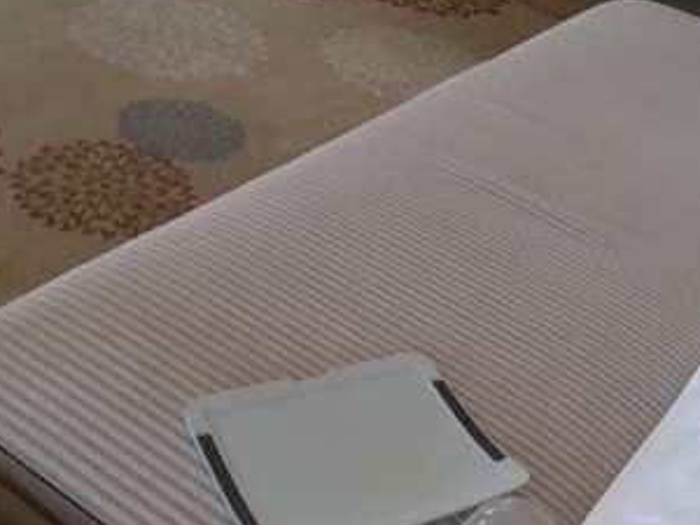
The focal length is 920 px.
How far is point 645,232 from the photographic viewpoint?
93.7cm

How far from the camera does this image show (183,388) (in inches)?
25.10

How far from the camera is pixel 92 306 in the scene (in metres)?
0.698

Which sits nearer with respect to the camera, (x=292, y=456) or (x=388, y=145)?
(x=292, y=456)

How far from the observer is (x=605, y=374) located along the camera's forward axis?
0.734 meters

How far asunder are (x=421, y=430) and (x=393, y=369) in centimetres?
6.5

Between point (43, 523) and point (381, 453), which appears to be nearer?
point (43, 523)

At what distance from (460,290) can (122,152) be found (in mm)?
1089

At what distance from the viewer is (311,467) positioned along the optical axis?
0.587 metres

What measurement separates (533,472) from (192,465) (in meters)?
0.232

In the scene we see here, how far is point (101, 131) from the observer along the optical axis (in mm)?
1779

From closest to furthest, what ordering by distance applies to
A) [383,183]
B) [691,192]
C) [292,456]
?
[292,456], [383,183], [691,192]

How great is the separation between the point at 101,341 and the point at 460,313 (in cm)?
28.8

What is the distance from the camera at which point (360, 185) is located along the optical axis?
918 mm

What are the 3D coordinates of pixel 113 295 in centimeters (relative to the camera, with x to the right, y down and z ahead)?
(-17.9, 2.7, 71.4)

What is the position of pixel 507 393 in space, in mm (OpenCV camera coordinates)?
(121, 100, 692)

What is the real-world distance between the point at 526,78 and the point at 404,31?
132.0 centimetres

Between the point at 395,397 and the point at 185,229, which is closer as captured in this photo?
the point at 395,397

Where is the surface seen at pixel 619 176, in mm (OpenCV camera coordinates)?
(303, -95, 1028)

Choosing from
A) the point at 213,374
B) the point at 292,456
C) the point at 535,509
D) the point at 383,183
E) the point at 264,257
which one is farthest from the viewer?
the point at 383,183

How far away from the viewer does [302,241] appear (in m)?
0.818

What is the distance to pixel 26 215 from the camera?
1.525 m

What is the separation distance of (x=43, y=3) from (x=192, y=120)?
0.574m
